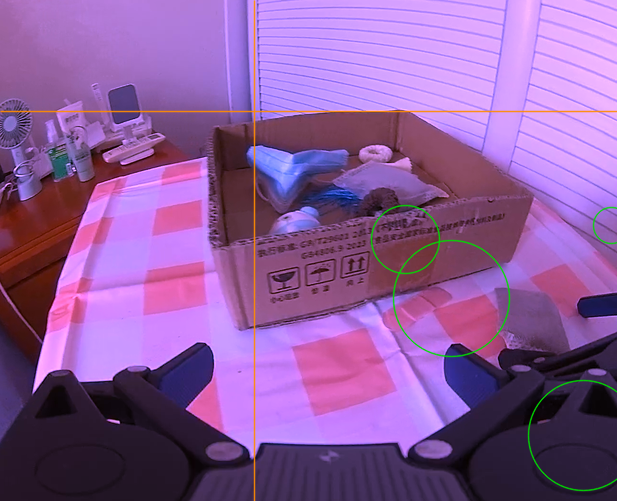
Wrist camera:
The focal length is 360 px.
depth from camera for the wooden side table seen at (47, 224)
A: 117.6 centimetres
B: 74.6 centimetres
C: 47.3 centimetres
C
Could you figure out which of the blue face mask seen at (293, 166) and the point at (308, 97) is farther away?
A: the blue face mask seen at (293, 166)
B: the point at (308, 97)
B
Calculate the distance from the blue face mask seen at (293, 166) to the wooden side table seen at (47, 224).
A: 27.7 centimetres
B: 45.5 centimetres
B
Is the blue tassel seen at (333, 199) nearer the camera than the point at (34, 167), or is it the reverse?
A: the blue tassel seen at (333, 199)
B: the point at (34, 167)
A
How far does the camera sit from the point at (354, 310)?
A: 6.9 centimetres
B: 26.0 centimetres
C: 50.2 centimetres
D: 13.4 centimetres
B
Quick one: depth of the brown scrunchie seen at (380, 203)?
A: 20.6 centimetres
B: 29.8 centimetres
B
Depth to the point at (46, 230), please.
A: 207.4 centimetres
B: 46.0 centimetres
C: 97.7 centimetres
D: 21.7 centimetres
B
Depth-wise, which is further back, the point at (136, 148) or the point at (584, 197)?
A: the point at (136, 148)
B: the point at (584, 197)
A
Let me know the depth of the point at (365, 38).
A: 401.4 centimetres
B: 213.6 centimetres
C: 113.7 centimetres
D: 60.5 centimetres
D
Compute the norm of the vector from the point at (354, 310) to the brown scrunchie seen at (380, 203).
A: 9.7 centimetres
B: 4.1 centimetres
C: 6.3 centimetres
A
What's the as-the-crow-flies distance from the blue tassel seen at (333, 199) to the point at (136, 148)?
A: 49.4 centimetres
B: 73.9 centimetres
A
